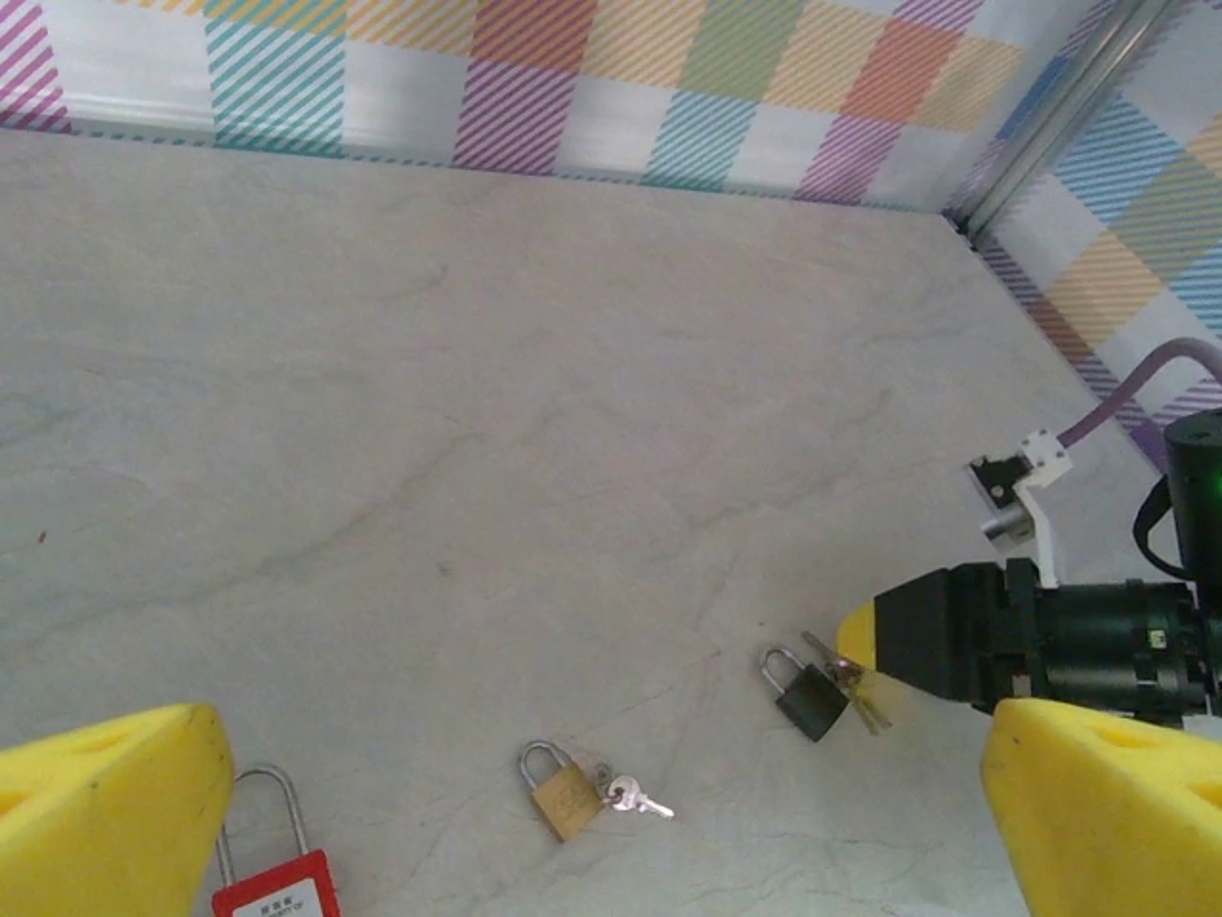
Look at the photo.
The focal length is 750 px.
### Two claims: the small dark metal padlock at pixel (812, 702) is to the left of the small key at pixel (625, 793), or the small dark metal padlock at pixel (812, 702) is to the right of the small key at pixel (625, 793), from the camera's view. Which direction appears in the true claim: left or right?
[A] left
[B] right
B

### If a hand at the photo's centre reaches for the small dark metal padlock at pixel (812, 702), does it go right or left?
[A] right
[B] left
A

